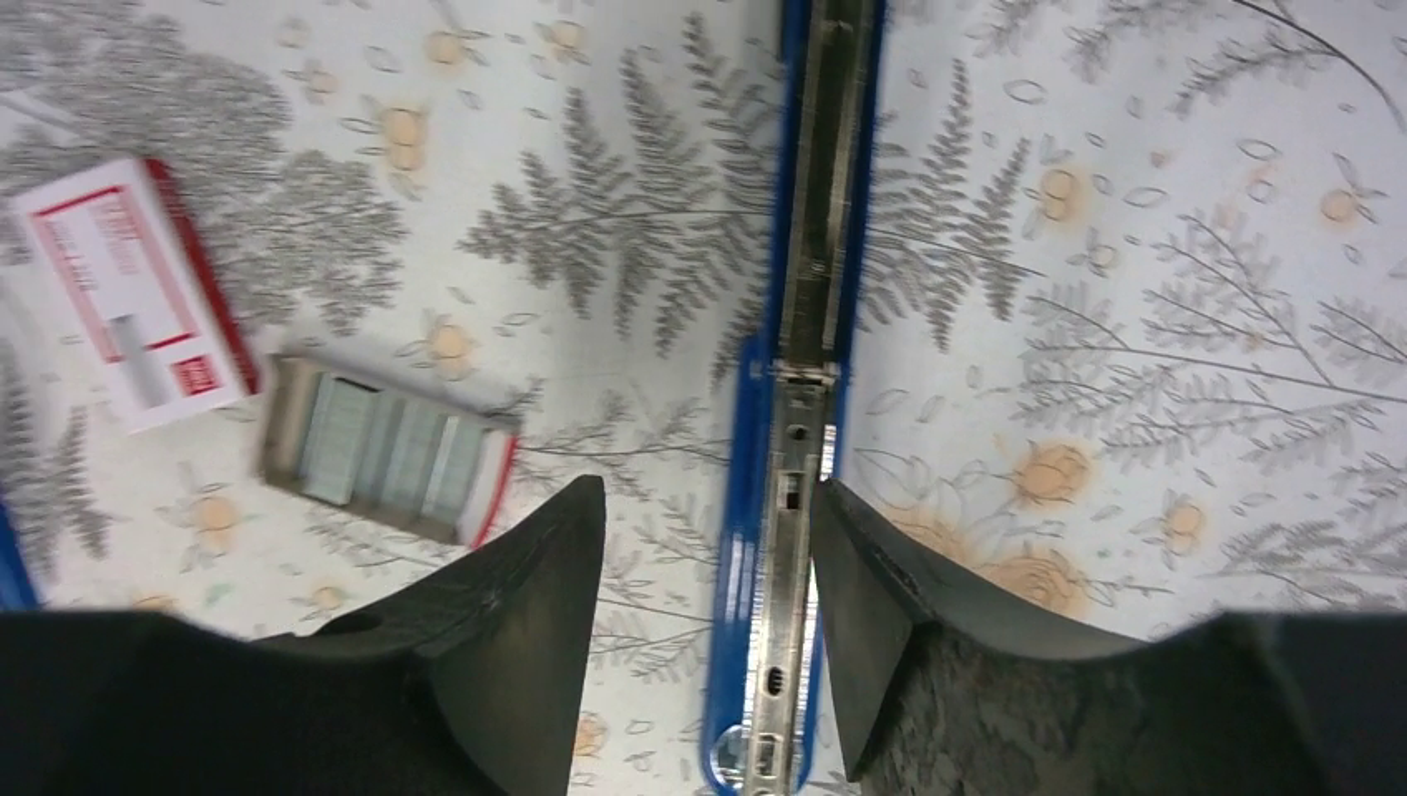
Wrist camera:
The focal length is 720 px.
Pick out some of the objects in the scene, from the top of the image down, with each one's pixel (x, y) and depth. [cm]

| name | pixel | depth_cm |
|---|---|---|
| red and white box | [126, 264] | 19.2 |
| grey rectangular box | [372, 448] | 20.6 |

